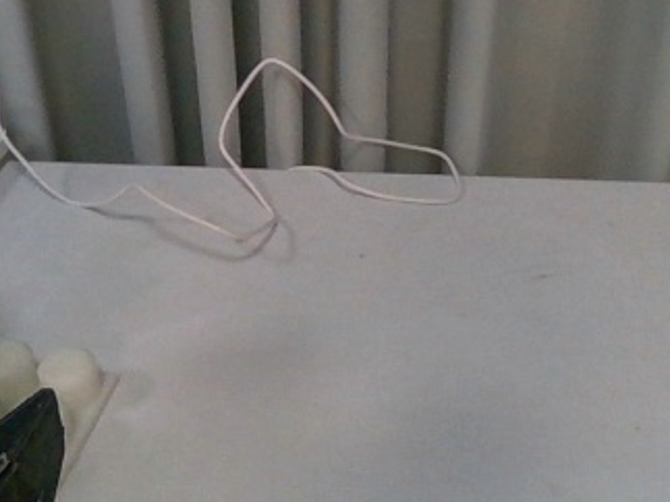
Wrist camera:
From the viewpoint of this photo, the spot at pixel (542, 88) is 59.3 cm away.
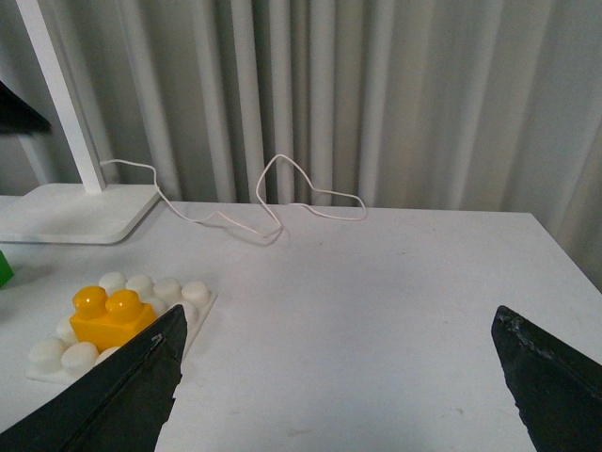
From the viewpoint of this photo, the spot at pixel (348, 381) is 31.3 cm away.
